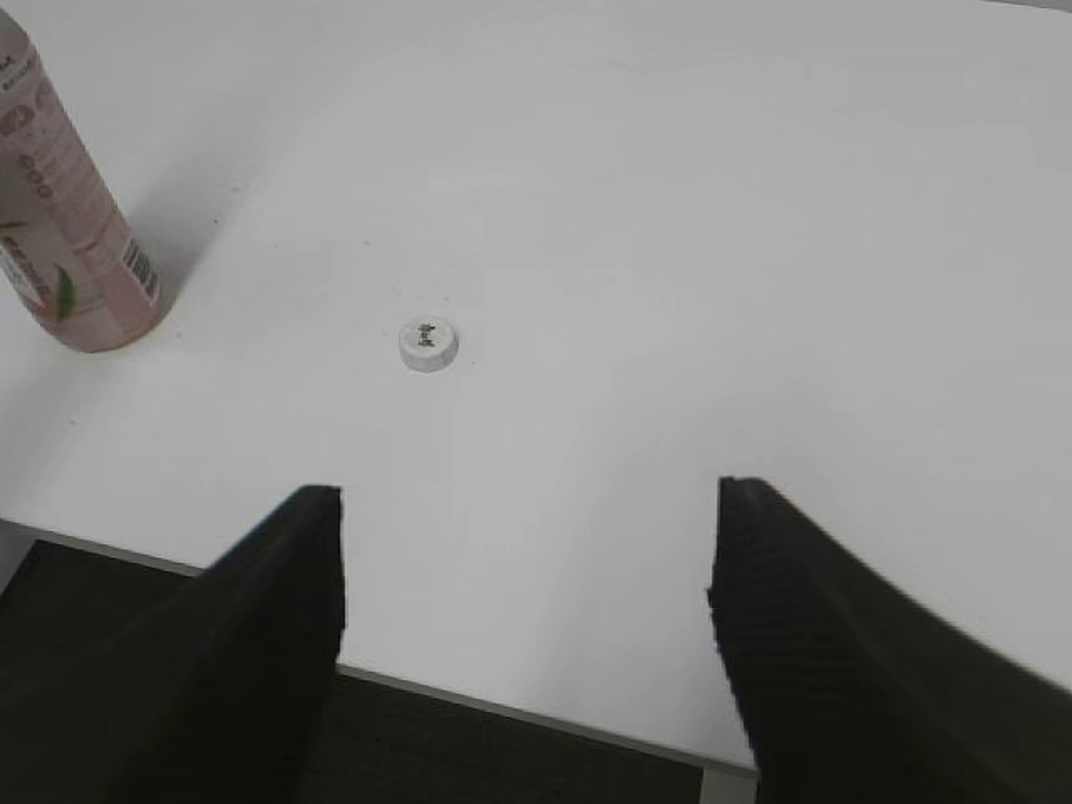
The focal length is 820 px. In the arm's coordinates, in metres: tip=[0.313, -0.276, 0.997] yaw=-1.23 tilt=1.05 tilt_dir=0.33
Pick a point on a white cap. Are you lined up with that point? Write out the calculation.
White cap: pixel (426, 339)
Going straight down, the gripper lands at: (506, 799)
Error right in the image ≈ -0.043 m
Error up in the image ≈ 0.211 m
Image right, in the arm's axes = (cos(yaw), sin(yaw)) = (cos(-1.23), sin(-1.23)) = (0.334, -0.942)
Image up, in the arm's axes = (-sin(yaw), cos(yaw)) = (0.942, 0.334)
Move = error right × image right + error up × image up = -0.043 × (0.334, -0.942) + 0.211 × (0.942, 0.334) = (0.184, 0.111) m
Target = tip + move = (0.313, -0.276) + (0.184, 0.111) = (0.497, -0.165) m
Length of the move = √(0.184² + 0.111²) = 0.215 m
Lined up (within 0.02 m)? 0.215 ≥ 0.02, so no
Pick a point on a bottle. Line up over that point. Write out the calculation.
Bottle: pixel (79, 272)
Going straight down, the gripper lands at: (506, 799)
Error right in the image ≈ -0.199 m
Error up in the image ≈ 0.214 m
Image right, in the arm's axes = (cos(yaw), sin(yaw)) = (cos(-1.23), sin(-1.23)) = (0.334, -0.942)
Image up, in the arm's axes = (-sin(yaw), cos(yaw)) = (0.942, 0.334)
Move = error right × image right + error up × image up = -0.199 × (0.334, -0.942) + 0.214 × (0.942, 0.334) = (0.135, 0.259) m
Target = tip + move = (0.313, -0.276) + (0.135, 0.259) = (0.448, -0.017) m
Length of the move = √(0.135² + 0.259²) = 0.292 m
Lined up before the move (within 0.02 m)? 0.292 ≥ 0.02, so no
